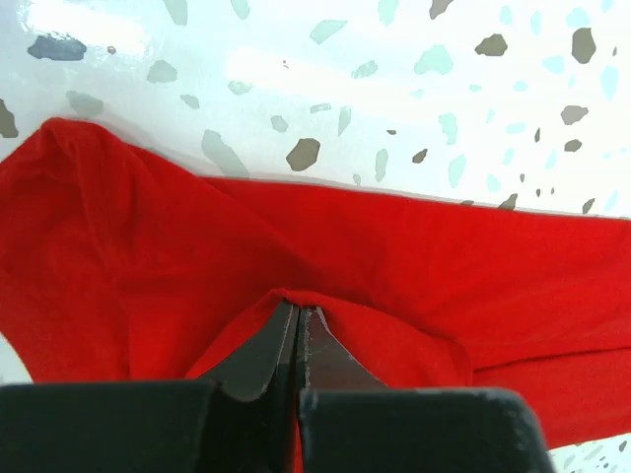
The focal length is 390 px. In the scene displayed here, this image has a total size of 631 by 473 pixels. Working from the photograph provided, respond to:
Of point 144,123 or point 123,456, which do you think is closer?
point 123,456

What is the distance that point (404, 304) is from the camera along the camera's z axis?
0.247 metres

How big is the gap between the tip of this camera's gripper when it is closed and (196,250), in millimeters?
67

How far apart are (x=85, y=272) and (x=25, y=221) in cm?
3.4

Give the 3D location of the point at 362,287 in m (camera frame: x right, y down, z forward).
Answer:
(0.024, 0.028, 0.230)

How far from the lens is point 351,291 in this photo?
228 millimetres

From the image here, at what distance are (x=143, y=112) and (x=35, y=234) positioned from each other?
0.071 metres

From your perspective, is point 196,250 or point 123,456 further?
point 196,250

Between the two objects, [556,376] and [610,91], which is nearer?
[610,91]

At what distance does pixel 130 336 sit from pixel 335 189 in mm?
132

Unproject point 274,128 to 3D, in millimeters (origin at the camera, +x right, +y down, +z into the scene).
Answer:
(-23, -54, 186)

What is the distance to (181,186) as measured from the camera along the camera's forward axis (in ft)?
0.559

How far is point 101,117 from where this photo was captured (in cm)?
16.2

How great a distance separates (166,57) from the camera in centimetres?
16.1

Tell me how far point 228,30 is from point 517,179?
0.618 ft

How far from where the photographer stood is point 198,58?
6.47 inches

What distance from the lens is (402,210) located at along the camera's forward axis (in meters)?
0.220

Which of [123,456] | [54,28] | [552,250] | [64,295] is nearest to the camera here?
[123,456]

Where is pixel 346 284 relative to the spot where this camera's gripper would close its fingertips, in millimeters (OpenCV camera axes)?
(23, 2, 76)

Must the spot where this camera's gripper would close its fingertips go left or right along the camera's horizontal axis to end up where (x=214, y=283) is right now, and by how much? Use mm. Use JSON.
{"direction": "left", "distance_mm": 48}

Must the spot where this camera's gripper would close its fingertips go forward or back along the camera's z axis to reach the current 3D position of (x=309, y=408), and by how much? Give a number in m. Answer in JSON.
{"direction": "back", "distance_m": 0.115}

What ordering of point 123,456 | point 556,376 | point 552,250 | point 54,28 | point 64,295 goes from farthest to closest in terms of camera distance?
point 556,376 > point 552,250 > point 64,295 > point 54,28 > point 123,456

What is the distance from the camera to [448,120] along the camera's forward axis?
21.1 centimetres

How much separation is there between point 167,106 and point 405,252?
0.150 meters

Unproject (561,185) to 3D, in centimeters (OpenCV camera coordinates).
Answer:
(16.0, -3.6, 25.4)

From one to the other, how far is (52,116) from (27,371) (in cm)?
13.0

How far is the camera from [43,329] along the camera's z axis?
0.615ft
